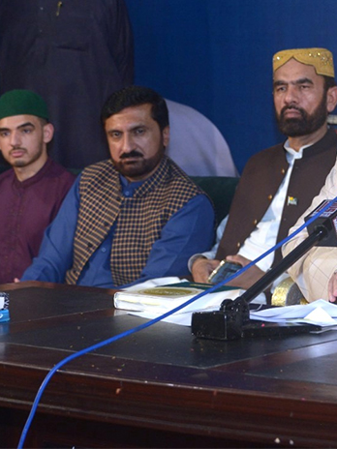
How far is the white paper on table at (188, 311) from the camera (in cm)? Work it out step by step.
Opposite edges: (126, 312), (241, 291)
Actual size ≈ 28.4 cm
Size in the image = √((241 − 126)² + (312 − 291)²) = 117 px
Focal length ≈ 1050 px
Distance from the camera = focal length × actual size / size in the image = 1050 × 28.4 / 117 = 254.9 cm
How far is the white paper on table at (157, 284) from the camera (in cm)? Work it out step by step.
Opposite edges: (118, 290), (186, 278)
Actual size ≈ 19.1 cm
Size in the image = √((186 − 118)² + (290 − 278)²) = 69 px
Distance from the camera = focal length × actual size / size in the image = 1050 × 19.1 / 69 = 290.7 cm
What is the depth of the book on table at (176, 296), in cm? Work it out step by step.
Opposite edges: (114, 298), (239, 289)
Actual size ≈ 31.6 cm
Size in the image = √((239 − 114)² + (298 − 289)²) = 125 px
Distance from the camera = focal length × actual size / size in the image = 1050 × 31.6 / 125 = 265.4 cm
